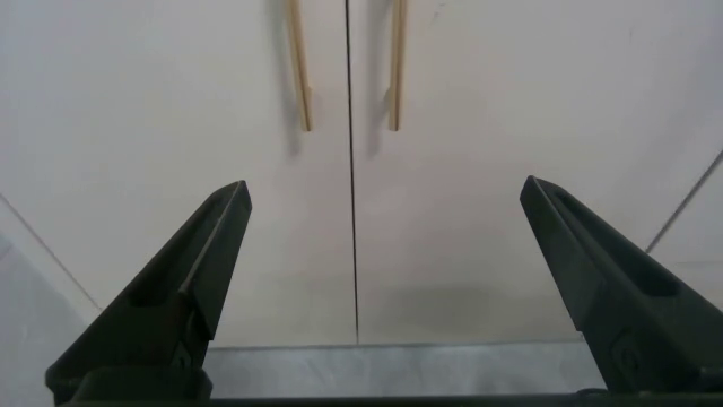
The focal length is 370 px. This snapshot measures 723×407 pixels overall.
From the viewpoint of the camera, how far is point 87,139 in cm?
34.4

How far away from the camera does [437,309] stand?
0.58 m

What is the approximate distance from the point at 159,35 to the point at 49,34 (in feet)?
0.28

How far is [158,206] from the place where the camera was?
1.330 feet

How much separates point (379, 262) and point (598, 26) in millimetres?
340

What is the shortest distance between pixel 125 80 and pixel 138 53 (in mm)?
30

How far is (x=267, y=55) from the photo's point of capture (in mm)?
294

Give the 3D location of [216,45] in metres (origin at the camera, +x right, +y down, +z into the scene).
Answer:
(-0.114, -0.130, 0.288)

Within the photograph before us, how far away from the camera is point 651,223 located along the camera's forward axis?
448mm

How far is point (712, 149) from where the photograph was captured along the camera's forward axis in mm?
373

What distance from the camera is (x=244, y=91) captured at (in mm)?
315

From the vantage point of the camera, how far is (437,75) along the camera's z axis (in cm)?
30.9

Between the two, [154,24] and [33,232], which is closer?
[154,24]

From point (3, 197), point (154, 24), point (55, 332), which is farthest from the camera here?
point (55, 332)

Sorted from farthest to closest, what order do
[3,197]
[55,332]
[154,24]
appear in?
[55,332]
[3,197]
[154,24]

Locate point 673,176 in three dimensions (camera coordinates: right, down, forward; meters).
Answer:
(0.348, -0.036, 0.397)

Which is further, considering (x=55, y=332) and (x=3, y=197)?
(x=55, y=332)

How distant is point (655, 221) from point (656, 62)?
0.23 metres

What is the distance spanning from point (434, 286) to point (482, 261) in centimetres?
8.3

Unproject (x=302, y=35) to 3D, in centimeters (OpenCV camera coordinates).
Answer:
(-4.4, -13.3, 27.9)

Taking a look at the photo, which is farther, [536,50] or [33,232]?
[33,232]

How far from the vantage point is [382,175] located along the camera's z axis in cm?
38.5

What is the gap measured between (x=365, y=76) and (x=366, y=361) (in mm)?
625
